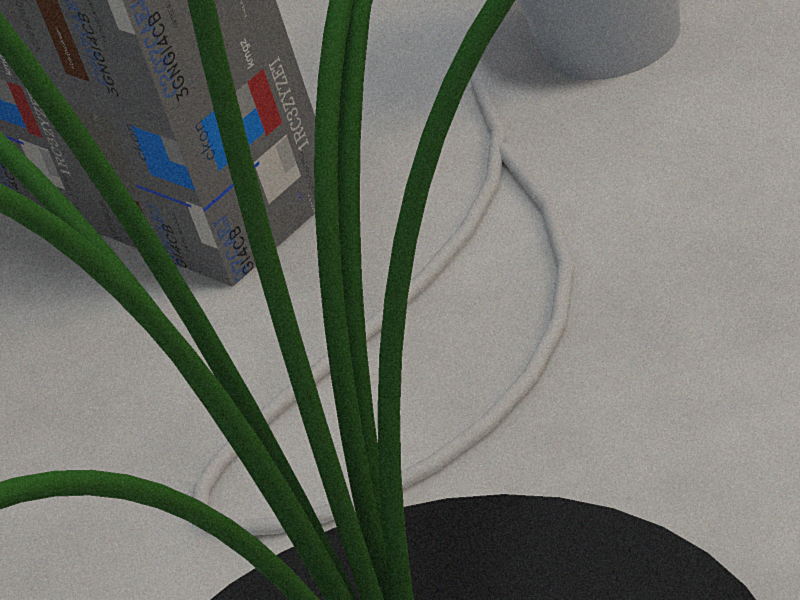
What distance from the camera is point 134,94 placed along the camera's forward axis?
803mm

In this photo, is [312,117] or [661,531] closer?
[661,531]

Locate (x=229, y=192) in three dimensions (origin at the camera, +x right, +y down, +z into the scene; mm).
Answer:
(-57, -36, 828)

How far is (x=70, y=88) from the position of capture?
830 millimetres

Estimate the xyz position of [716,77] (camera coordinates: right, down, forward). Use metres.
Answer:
(0.110, -0.077, 0.865)

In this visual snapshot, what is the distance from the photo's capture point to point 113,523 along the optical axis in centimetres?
76.7

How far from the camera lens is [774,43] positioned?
34.31 inches

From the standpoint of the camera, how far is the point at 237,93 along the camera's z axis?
818mm

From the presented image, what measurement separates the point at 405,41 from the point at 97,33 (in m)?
0.170

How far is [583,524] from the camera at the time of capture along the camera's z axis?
20.74 inches

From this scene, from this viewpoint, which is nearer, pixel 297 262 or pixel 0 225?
pixel 297 262

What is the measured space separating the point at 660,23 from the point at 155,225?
0.622ft

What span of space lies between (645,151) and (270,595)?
34.7cm

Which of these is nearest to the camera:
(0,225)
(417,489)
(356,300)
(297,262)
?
(356,300)

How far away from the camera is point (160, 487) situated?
0.398 metres

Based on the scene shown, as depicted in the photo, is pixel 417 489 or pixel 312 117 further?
pixel 312 117

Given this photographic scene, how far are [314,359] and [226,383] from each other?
0.380 metres

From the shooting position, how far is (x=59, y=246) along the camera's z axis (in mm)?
383

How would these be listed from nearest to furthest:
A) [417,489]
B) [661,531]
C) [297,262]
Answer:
[661,531], [417,489], [297,262]

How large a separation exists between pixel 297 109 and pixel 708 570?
0.367 m

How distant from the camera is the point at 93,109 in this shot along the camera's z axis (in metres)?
0.828

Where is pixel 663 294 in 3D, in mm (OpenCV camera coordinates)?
(83, -2, 784)

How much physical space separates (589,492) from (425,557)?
200mm
